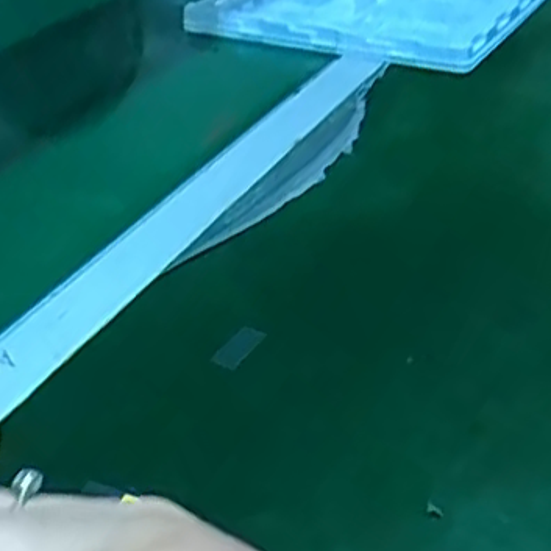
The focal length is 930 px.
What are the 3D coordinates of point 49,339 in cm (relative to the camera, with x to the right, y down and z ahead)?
(-11.4, 3.2, 46.4)

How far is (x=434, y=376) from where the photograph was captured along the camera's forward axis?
1.492ft

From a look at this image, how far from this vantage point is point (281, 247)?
22.12 inches

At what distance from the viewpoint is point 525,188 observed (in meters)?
0.587

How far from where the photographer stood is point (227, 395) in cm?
43.8

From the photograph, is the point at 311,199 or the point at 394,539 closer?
the point at 394,539

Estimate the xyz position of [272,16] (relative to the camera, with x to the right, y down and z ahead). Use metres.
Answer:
(-0.003, -0.245, 0.894)

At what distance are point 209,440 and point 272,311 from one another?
115 mm

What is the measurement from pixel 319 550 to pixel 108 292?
8.05 inches

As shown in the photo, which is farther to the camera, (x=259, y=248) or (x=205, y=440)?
(x=259, y=248)

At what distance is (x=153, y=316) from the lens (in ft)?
1.580

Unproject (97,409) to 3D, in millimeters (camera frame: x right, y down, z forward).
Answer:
(-83, 62, 427)

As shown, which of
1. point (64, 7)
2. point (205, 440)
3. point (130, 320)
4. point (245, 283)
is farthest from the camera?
point (64, 7)

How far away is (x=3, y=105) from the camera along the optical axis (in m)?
1.558

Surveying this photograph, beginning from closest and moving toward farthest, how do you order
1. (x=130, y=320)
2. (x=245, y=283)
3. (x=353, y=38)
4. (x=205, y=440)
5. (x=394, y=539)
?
(x=394, y=539), (x=205, y=440), (x=130, y=320), (x=245, y=283), (x=353, y=38)

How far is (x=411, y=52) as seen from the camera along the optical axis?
808mm

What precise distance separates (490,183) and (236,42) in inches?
15.11

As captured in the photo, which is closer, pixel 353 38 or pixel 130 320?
pixel 130 320

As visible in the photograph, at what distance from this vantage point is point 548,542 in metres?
0.366

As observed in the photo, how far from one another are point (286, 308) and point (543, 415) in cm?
14.5

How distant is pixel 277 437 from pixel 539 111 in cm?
41.0

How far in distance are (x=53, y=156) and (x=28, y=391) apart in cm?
164.4

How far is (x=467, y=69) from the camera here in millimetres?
772
